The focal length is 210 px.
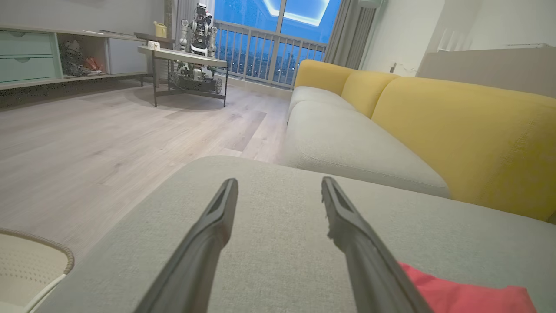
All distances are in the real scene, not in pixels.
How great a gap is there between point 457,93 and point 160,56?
75.97 inches

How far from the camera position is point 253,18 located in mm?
3325

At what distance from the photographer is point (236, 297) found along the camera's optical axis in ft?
0.711

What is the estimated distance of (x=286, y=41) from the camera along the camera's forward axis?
3360mm

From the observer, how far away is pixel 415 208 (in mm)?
422

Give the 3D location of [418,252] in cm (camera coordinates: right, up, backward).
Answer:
(20.9, -15.1, -30.5)

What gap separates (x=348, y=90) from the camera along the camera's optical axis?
2.330 meters

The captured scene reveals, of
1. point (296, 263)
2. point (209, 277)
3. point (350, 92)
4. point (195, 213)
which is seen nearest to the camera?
point (209, 277)

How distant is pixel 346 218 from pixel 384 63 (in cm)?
272.9

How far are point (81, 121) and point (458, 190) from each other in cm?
200.7

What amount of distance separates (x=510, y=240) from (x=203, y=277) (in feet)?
1.882

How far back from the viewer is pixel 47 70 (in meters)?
1.391

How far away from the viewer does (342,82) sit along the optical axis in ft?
8.294

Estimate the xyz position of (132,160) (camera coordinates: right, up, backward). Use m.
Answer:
(-0.726, -0.053, -1.063)

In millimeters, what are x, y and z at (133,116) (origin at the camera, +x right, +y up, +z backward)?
(-1052, 245, -1544)

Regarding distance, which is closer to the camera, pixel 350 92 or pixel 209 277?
pixel 209 277

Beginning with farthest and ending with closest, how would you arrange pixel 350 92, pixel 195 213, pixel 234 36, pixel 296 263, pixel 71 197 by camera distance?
1. pixel 234 36
2. pixel 350 92
3. pixel 71 197
4. pixel 195 213
5. pixel 296 263

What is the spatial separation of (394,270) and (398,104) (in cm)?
143.0

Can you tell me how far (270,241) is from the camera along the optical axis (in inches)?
11.25

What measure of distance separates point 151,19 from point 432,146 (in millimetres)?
3246

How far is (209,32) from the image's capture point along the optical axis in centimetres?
244.1

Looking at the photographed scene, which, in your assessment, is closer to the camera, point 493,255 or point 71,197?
point 493,255

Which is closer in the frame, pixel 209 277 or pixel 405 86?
pixel 209 277
